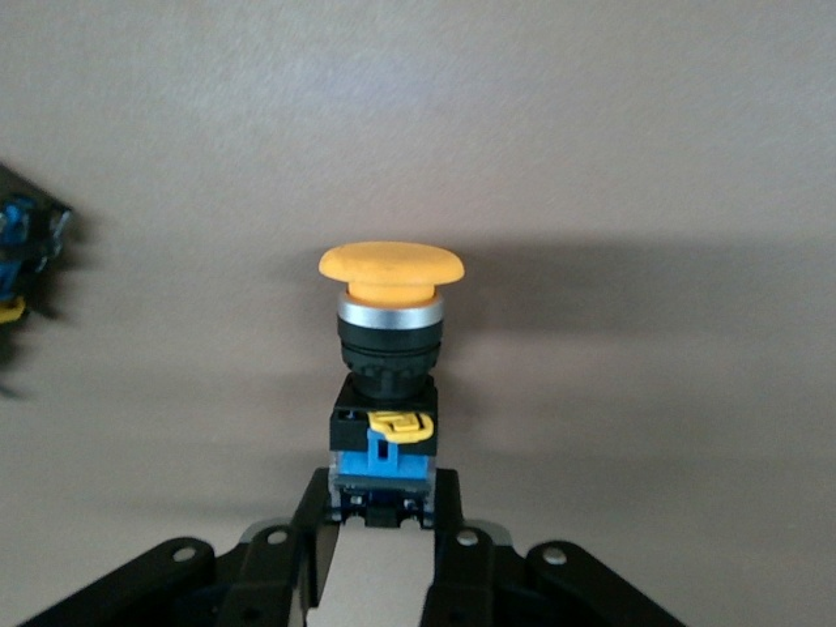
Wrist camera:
the yellow-capped button at column 396, row 274 size along longest axis:
3.7 centimeters
